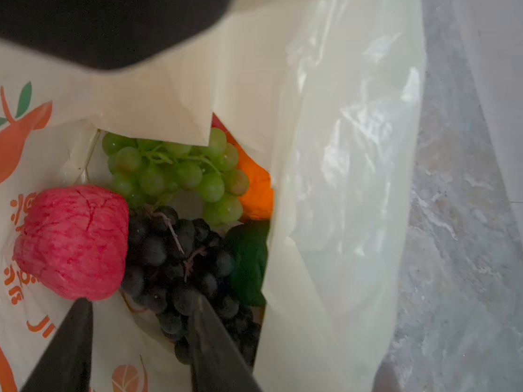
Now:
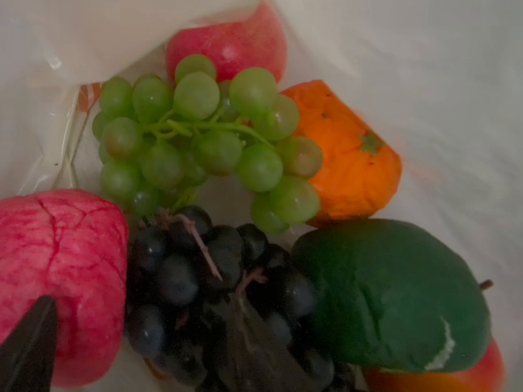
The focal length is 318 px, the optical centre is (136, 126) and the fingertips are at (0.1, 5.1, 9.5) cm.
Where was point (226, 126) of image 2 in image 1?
[194, 158]
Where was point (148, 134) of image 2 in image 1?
[144, 158]
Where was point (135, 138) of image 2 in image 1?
[137, 161]
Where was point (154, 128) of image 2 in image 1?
[148, 155]
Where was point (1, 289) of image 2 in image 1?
[61, 239]
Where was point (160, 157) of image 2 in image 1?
[152, 175]
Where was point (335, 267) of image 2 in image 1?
[246, 248]
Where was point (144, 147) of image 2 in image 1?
[142, 167]
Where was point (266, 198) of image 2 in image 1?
[212, 205]
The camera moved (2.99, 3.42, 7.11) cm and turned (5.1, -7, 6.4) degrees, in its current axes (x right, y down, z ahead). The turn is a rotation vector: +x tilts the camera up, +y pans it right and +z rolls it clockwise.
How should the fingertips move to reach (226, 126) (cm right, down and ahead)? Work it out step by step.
Match in image 1: (194, 158)
Lens distortion: small
Without the rotation = (194, 158) rotated by (-5.1, 7, -6.4) degrees = (241, 179)
Parallax in y = 179 - 126 = 53 px
Pixels from centre = 179 - 126 = 53 px
Depth = (focal length × move down - pixels from centre × move ahead) / parallax = (318 × 3.42 - 53 × 7.11) / 53 = (1087.56 - 376.83) / 53 = 710.73 / 53 = 13.4 cm
Right of the camera = (x - centre x) × depth / focal length = (226 - 136) × 13.4 / 318 = 3.8 cm
Down from the camera = (y - centre y) × depth / focal length = (126 - 126) × 13.4 / 318 = 0.0 cm
Offset = (right, down, depth) - fingertips = (3.8, 0.0, 13.4) - (0.1, 5.1, 9.5) = (3.7, -5.1, 3.9) cm
Between the fingers? no
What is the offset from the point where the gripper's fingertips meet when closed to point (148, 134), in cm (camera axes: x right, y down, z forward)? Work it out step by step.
Match in image 1: (144, 158)
Lens distortion: small
Without the rotation = (144, 158) rotated by (-5.1, 7, -6.4) degrees = (189, 184)
Parallax in y = 184 - 134 = 50 px
Pixels from centre = 184 - 126 = 58 px
Depth = (focal length × move down - pixels from centre × move ahead) / parallax = (318 × 3.42 - 58 × 7.11) / 50 = (1087.56 - 412.38) / 50 = 675.18 / 50 = 13.5 cm
Right of the camera = (x - centre x) × depth / focal length = (148 - 136) × 13.5 / 318 = 0.5 cm
Down from the camera = (y - centre y) × depth / focal length = (134 - 126) × 13.5 / 318 = 0.3 cm
Offset = (right, down, depth) - fingertips = (0.5, 0.3, 13.5) - (0.1, 5.1, 9.5) = (0.4, -4.8, 4.0) cm
Between the fingers? no
